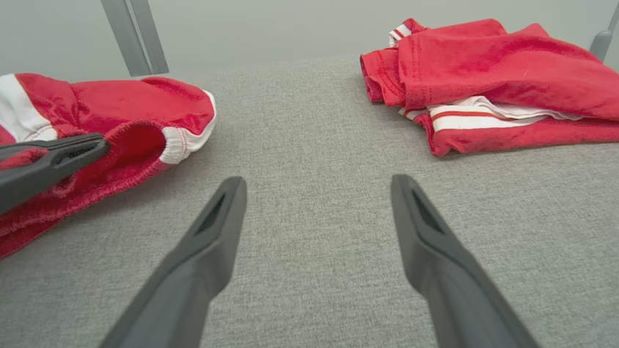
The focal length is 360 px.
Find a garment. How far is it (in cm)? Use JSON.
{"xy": [502, 90], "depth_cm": 26.0}
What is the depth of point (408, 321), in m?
0.168
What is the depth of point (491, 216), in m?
0.212
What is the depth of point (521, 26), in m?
0.746
